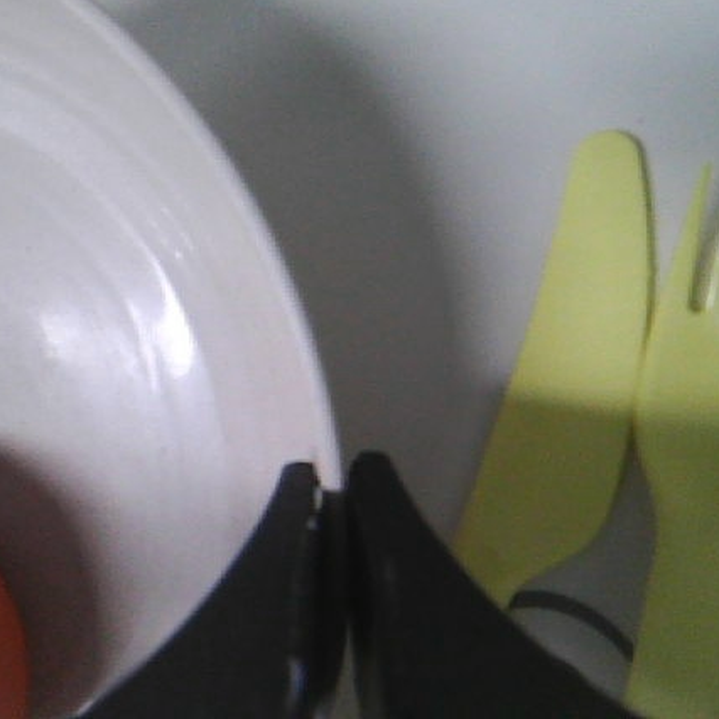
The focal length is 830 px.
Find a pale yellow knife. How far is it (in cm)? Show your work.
Location: (544, 491)
Endpoints: (509, 601), (644, 161)
Size in the image = sqrt((644 - 509)^2 + (601 - 161)^2) = 460 px
True size ≈ 8.0 cm
Depth = focal length * true size / size in the image = 830 * 8.0 / 460 = 14.4 cm
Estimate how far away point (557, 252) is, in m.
0.151
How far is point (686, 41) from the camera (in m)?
0.154
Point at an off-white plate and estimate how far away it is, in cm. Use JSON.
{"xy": [49, 323], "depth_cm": 14.6}
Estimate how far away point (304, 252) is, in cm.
17.9
